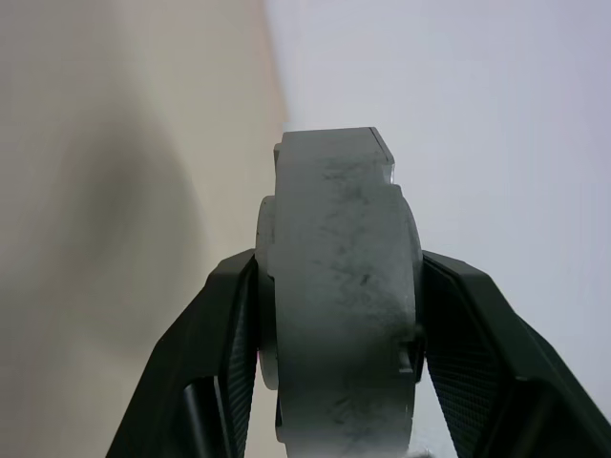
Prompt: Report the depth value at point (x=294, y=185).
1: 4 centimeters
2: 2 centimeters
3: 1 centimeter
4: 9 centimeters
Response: 4

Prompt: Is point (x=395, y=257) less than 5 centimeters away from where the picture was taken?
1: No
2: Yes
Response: 1

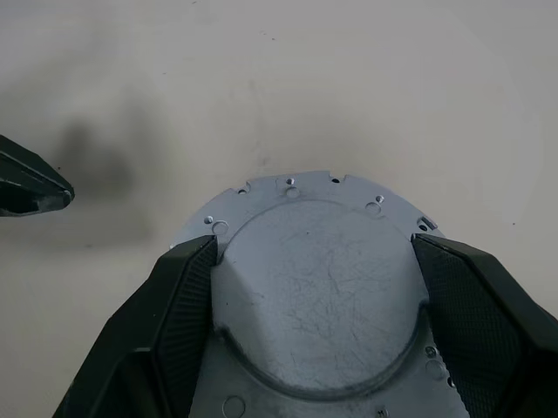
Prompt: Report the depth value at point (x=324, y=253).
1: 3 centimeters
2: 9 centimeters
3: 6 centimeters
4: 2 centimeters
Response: 2

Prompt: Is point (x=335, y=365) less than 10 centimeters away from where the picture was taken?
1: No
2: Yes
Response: 2

